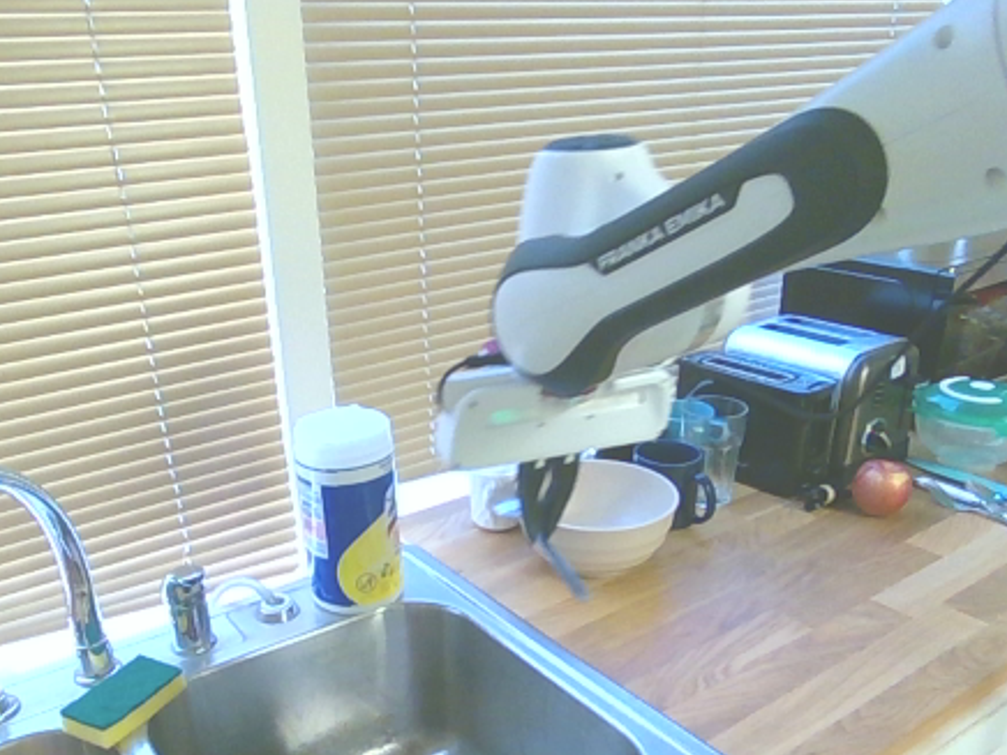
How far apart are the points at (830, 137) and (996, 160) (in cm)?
6.5
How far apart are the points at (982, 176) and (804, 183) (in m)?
0.069
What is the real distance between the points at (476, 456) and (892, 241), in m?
0.366
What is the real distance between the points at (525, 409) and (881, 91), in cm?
36.6
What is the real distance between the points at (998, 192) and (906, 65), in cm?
6.8
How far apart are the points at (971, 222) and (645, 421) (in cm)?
37.0
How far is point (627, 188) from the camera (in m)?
0.601
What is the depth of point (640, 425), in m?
0.768
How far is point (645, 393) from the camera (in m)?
0.750
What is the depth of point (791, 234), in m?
0.422
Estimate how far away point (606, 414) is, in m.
0.750
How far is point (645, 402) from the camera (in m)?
0.756
